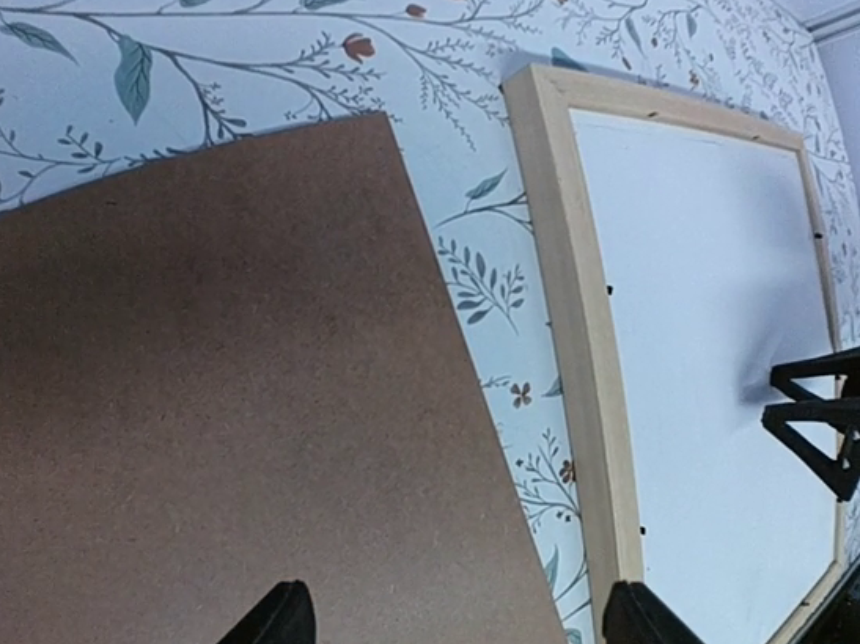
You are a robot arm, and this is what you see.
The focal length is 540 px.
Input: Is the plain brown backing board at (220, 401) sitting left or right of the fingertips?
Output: Left.
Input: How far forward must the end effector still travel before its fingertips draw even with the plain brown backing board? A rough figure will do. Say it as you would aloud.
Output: Nine centimetres.
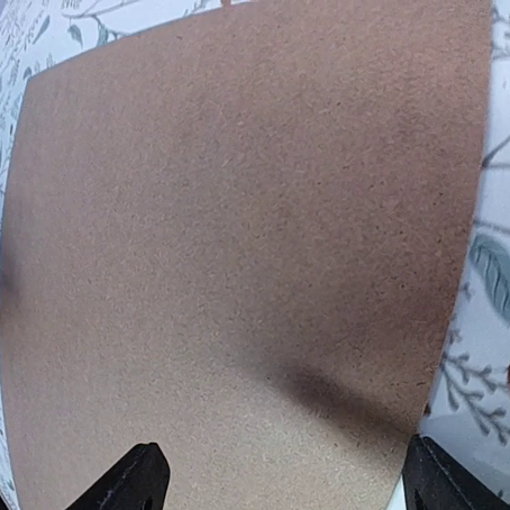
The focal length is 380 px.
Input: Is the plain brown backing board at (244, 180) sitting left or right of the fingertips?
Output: Left.
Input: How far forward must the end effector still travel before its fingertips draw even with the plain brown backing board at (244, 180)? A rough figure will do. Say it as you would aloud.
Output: Six centimetres.
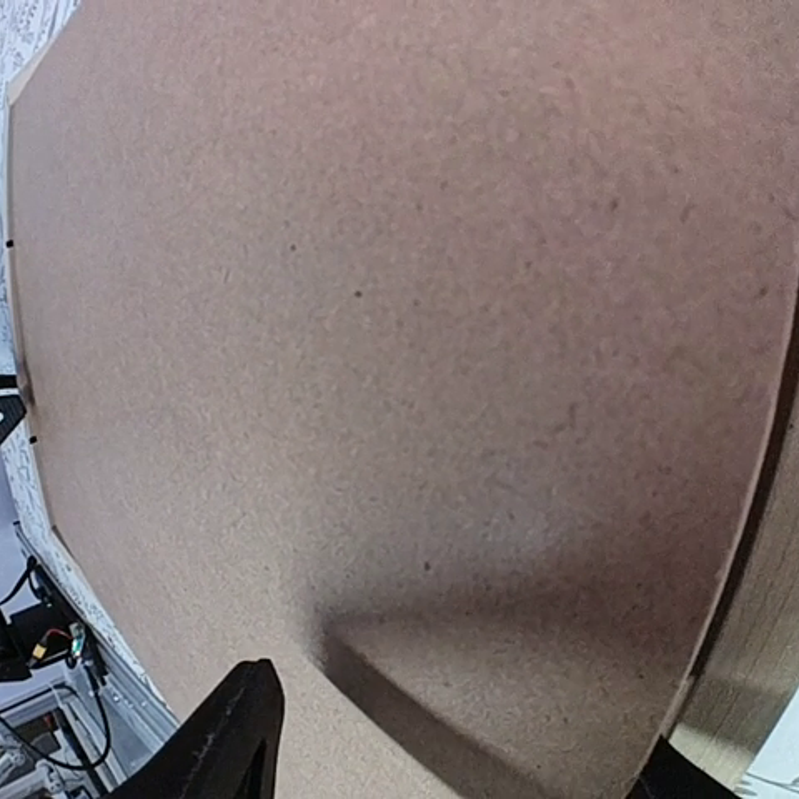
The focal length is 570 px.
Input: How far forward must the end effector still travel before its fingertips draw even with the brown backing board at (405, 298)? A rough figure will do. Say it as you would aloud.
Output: Two centimetres.
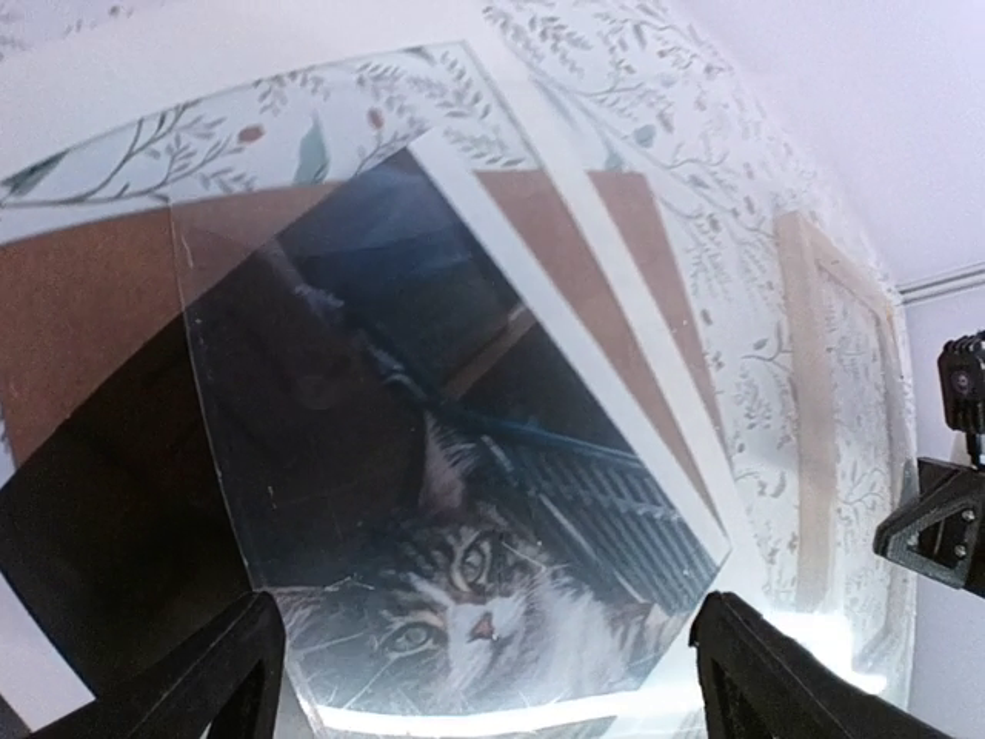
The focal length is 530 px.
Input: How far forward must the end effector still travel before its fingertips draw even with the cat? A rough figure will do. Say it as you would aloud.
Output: Five centimetres.
